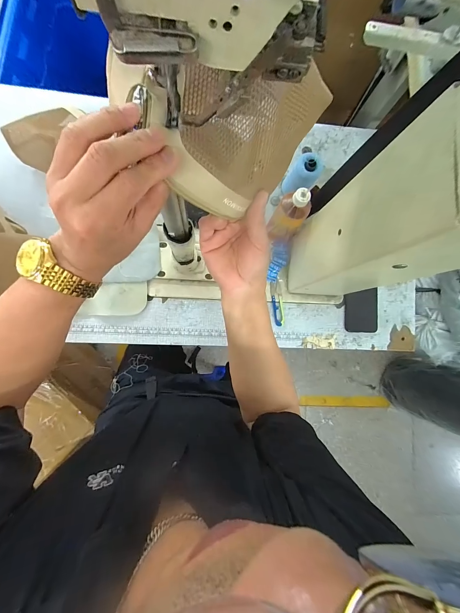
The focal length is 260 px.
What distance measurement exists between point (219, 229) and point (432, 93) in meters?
0.25

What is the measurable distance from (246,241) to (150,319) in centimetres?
40.1

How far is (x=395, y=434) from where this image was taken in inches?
52.89

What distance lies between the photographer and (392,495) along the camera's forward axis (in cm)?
117.8

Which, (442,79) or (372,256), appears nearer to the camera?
(442,79)

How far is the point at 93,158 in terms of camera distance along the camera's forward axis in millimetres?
167

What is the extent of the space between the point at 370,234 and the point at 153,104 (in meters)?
0.29

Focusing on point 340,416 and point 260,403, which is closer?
point 260,403

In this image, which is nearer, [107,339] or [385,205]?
[385,205]

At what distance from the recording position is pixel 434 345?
3.597 ft

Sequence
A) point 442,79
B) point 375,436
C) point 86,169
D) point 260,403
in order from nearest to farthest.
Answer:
point 86,169 → point 442,79 → point 260,403 → point 375,436

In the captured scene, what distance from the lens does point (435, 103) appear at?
10.01 inches

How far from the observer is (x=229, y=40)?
12.3cm

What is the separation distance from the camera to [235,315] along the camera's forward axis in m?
0.35

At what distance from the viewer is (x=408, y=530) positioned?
3.764ft

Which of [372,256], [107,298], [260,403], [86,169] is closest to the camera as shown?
[86,169]

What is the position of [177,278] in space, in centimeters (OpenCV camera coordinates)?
(-12.9, -6.9, 63.0)

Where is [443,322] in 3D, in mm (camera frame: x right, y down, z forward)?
(880, 67, 1057)

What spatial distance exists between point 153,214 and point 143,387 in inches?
19.02

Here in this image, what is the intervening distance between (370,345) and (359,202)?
44.5 centimetres

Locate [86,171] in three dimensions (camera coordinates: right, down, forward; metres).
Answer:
(-0.096, -0.090, 0.171)

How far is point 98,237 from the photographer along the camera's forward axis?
19.7cm

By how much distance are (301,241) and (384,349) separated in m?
0.37
